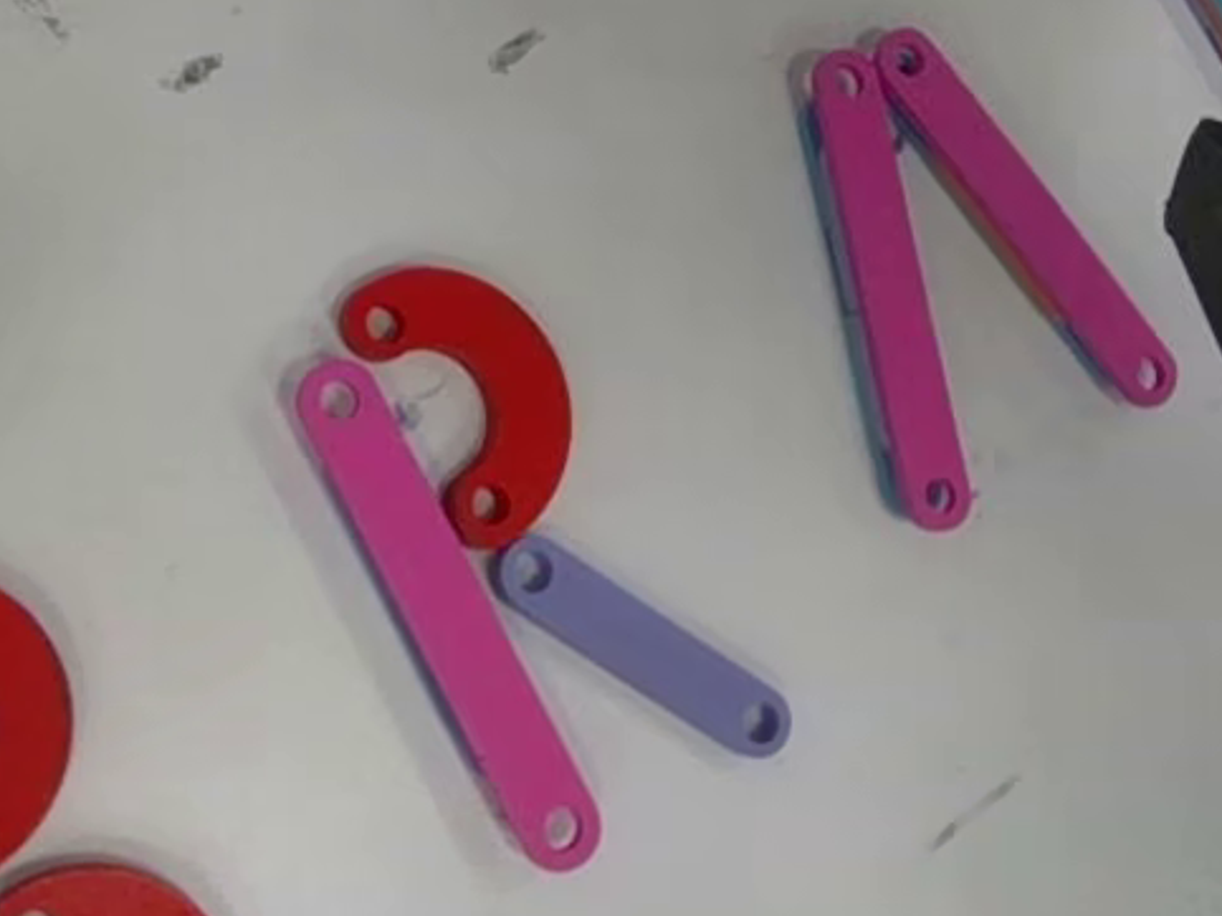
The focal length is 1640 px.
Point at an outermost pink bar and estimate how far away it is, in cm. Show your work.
Position in the image: (851, 112)
Edges: (836, 55), (940, 529)
Span in the image = sqrt((940 - 836)^2 + (529 - 55)^2) = 485 px
Actual span ≈ 13.1 cm
Depth = focal length * actual span / span in the image = 1640 * 13.1 / 485 = 44.3 cm
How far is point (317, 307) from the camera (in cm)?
39.8
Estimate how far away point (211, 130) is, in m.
0.399
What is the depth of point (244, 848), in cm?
36.8
